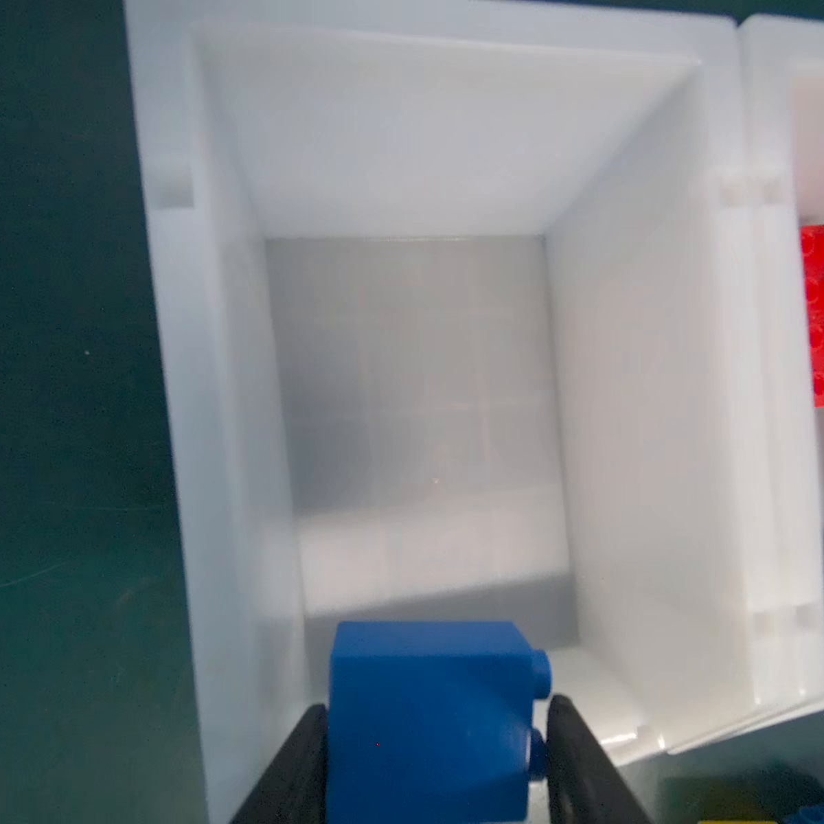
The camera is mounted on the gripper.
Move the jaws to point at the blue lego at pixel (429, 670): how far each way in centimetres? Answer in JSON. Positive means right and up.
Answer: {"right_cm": -0.1, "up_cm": 1.8}
